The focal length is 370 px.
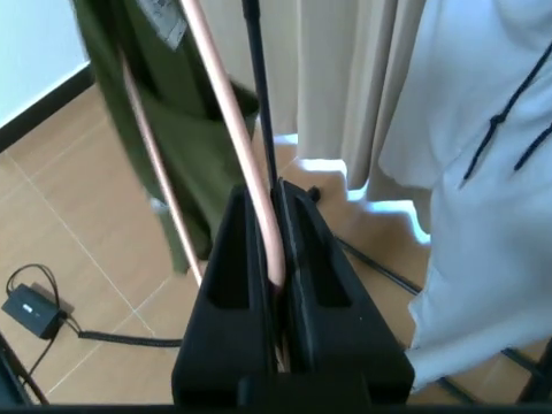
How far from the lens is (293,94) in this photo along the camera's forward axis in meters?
0.960

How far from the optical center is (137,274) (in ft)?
3.815

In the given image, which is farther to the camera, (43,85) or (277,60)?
(43,85)

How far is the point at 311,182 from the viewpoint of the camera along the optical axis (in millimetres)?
1217

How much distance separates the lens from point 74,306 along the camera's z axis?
113.7 centimetres

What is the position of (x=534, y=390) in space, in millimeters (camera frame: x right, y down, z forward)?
(578, 414, 890)

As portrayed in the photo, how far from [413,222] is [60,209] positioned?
1.221 metres

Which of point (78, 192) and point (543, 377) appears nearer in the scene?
point (543, 377)

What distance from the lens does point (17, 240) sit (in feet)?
4.214

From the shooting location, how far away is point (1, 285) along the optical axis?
1.204 meters

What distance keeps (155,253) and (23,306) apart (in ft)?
1.497

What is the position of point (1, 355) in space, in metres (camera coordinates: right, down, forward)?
(-0.283, 0.154, 0.355)

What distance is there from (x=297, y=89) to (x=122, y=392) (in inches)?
37.15

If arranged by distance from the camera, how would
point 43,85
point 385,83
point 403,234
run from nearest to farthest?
point 385,83, point 403,234, point 43,85

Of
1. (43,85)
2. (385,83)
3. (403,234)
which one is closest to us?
(385,83)

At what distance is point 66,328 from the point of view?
3.627ft

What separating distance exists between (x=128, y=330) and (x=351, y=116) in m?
0.880

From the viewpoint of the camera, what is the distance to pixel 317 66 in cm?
80.8

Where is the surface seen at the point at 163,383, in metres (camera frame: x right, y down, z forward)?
(-0.312, 0.490, 1.001)

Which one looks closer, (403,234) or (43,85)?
(403,234)

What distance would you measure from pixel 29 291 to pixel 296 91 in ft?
3.429

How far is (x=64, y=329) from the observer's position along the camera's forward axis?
1.106 meters

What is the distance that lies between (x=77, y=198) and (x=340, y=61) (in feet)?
3.504
